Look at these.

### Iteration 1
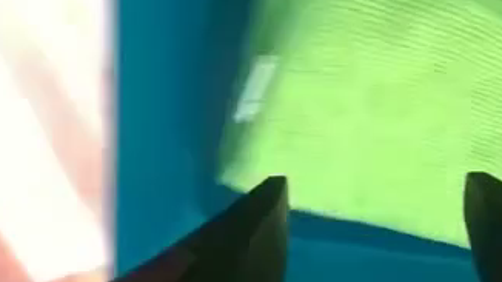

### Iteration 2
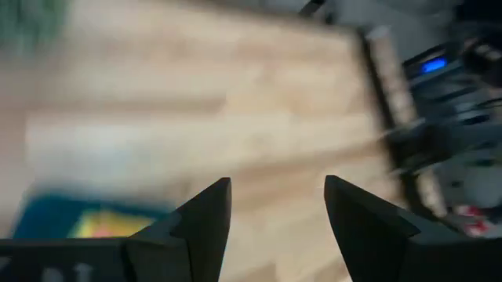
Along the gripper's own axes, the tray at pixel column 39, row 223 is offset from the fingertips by twenty-five centimetres to the left, twelve centimetres down and thirteen centimetres forward.
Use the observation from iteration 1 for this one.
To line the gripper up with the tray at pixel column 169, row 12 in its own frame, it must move three centimetres up.
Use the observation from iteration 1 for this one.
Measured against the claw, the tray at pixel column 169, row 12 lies left.
